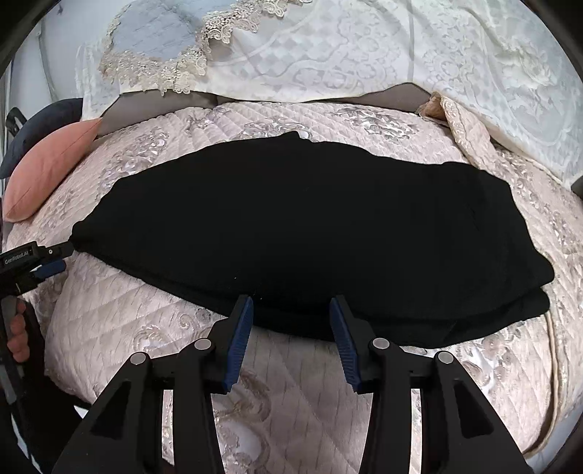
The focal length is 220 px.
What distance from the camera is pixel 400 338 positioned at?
0.379 ft

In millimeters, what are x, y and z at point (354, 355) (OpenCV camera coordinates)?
(24, 42, 74)

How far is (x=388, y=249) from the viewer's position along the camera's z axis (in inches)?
5.72

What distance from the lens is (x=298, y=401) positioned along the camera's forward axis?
0.106m

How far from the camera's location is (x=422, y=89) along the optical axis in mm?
310

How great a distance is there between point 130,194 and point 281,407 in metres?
0.298

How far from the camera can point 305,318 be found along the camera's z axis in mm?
129

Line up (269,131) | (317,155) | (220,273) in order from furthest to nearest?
(269,131)
(317,155)
(220,273)

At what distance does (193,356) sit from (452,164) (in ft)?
0.933

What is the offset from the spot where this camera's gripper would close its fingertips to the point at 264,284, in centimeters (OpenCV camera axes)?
(-1.8, -1.1, 1.1)

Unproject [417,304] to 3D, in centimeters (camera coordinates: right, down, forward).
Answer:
(7.9, 3.7, 11.9)

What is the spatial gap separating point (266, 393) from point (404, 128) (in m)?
0.403

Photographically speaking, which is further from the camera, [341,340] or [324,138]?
[324,138]

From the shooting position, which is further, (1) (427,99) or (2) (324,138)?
(1) (427,99)

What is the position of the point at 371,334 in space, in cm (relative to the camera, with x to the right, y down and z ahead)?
(3.4, 3.8, 8.4)

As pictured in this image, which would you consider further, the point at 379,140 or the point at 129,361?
the point at 379,140

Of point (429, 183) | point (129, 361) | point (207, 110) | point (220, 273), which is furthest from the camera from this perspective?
point (207, 110)

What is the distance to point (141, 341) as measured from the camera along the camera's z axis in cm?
12.8

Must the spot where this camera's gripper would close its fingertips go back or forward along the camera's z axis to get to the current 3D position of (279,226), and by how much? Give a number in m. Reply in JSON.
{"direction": "forward", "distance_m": 0.038}

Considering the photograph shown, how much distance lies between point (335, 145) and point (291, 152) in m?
0.051

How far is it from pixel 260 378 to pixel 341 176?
0.178 meters

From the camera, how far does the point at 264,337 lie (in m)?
0.131

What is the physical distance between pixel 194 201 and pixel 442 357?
21.9cm

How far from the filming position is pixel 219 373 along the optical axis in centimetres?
6.7

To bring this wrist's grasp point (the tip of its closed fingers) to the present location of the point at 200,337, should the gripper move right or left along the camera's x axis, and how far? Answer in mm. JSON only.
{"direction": "left", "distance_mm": 61}

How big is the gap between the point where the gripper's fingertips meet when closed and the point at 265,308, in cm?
1.8

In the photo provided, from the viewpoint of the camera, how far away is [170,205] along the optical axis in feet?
0.666
